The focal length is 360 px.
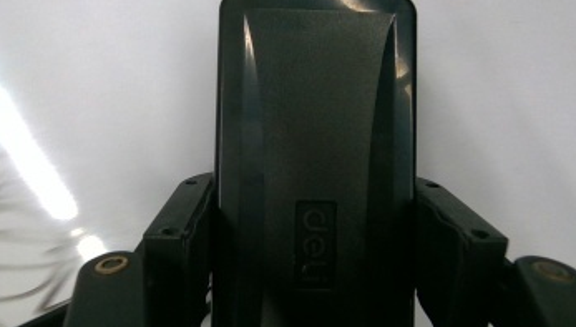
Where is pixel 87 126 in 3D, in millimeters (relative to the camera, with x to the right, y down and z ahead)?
(-61, -11, 106)

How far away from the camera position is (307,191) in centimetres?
7.7

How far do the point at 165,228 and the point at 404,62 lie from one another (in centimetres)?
6.1

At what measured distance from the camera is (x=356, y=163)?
7.8 cm

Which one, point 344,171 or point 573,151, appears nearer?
point 344,171

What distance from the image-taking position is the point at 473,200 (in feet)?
0.430

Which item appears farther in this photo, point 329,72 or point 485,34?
point 485,34

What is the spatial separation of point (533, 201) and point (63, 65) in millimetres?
166

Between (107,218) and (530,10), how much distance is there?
16.6 cm

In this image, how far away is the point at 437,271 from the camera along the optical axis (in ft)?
0.230

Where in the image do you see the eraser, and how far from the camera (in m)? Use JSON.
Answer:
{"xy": [317, 173], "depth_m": 0.078}

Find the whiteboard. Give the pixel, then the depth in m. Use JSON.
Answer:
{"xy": [0, 98], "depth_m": 0.103}

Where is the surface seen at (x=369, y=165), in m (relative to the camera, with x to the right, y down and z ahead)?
(0.017, 0.000, 0.078)

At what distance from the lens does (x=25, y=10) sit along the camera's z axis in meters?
0.105

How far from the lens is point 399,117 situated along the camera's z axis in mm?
80

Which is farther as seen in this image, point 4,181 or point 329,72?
point 4,181

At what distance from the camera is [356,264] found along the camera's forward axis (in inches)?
2.99

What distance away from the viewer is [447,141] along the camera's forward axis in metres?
0.131
